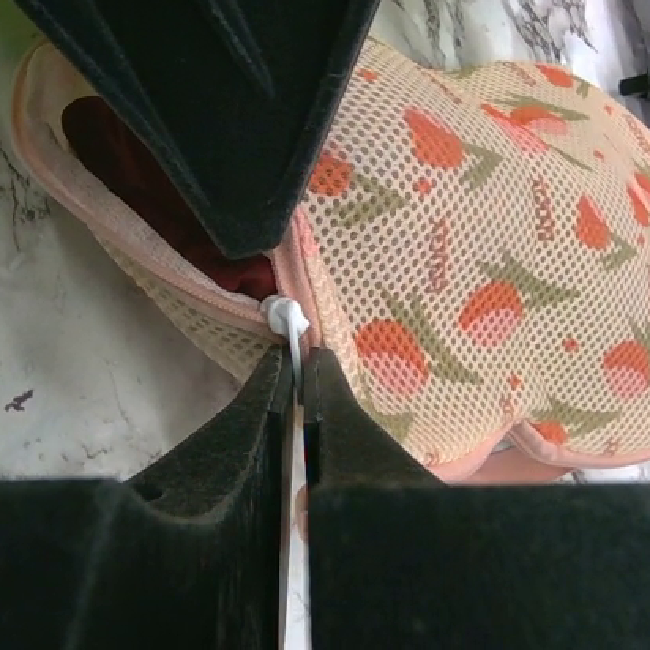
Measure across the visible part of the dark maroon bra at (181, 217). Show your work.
Real span: about 6.6 cm
Edge pixels: (65, 107), (265, 296)
Span in the image = sqrt((265 - 65)^2 + (296 - 107)^2) = 275 px
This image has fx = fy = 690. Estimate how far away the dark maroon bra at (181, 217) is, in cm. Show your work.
Distance from the camera = focal length * real span / span in the image = 690 * 6.6 / 275 = 16.6 cm
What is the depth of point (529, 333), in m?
0.222
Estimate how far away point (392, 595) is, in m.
0.030
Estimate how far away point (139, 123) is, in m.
0.116
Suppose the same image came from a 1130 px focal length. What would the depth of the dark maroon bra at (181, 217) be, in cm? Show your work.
Distance from the camera = focal length * real span / span in the image = 1130 * 6.6 / 275 = 27.1 cm
